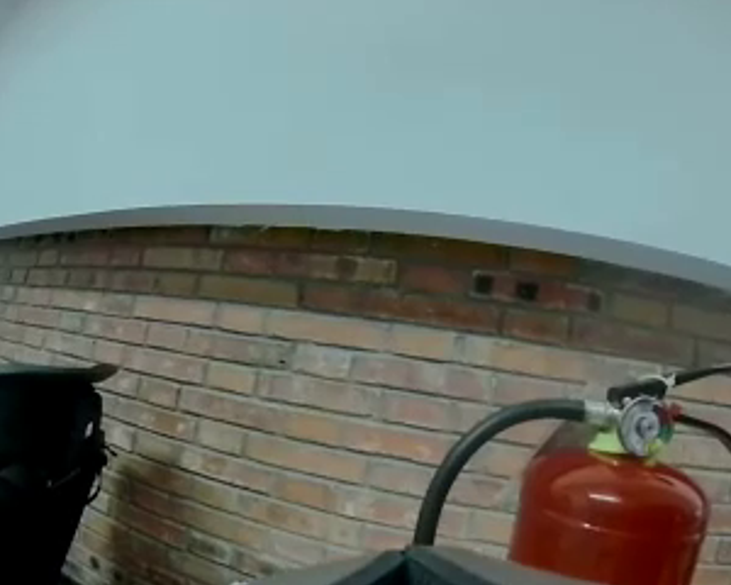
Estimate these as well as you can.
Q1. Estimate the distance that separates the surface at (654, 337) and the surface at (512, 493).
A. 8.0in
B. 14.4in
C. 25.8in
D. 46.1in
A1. B

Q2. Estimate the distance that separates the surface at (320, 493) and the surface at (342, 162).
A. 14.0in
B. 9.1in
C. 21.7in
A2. C

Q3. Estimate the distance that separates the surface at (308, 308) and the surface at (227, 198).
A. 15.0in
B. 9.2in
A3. B

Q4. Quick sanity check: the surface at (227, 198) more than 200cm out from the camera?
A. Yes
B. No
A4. B

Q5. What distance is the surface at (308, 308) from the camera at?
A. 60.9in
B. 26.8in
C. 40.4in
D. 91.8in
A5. B

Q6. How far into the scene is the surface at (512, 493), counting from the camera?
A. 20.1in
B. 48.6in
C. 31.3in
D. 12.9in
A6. A

